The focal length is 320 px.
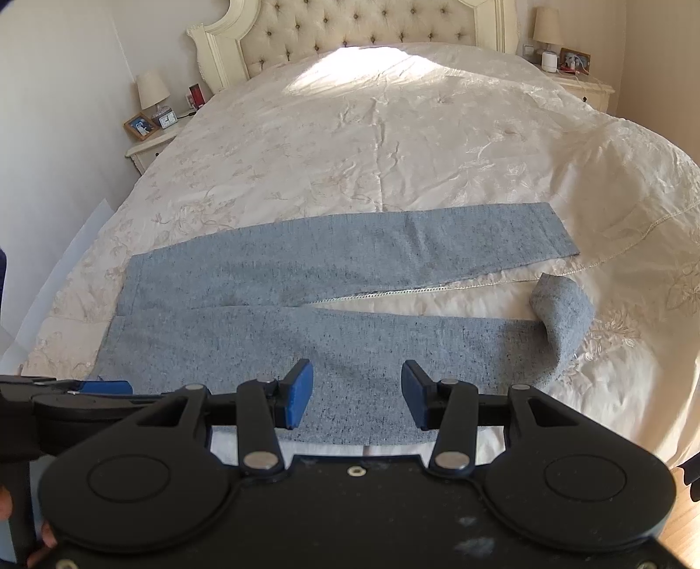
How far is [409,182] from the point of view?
25.33 inches

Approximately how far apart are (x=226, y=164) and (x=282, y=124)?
277 millimetres

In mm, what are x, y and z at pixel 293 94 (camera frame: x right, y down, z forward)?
(-282, -815, 1203)

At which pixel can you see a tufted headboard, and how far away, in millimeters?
(350, 31), 1339 millimeters

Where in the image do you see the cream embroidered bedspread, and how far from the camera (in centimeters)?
(393, 145), 76.7 centimeters

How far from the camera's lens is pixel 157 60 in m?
1.378

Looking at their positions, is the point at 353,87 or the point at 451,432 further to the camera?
the point at 353,87

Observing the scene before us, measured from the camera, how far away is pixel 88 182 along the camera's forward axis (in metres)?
1.206

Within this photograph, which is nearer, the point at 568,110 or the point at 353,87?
the point at 568,110

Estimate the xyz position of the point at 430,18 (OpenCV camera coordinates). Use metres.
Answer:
(0.377, -1.415, 1.264)

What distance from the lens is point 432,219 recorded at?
0.568 m

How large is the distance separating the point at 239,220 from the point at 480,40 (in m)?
1.718

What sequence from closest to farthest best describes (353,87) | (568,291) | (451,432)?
(451,432) → (568,291) → (353,87)

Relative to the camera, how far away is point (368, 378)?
380 millimetres

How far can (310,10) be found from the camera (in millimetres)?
1243

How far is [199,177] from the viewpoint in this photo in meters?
0.817

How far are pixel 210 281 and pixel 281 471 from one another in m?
0.529

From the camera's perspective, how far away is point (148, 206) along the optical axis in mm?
746

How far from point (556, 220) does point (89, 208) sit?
192.5 cm
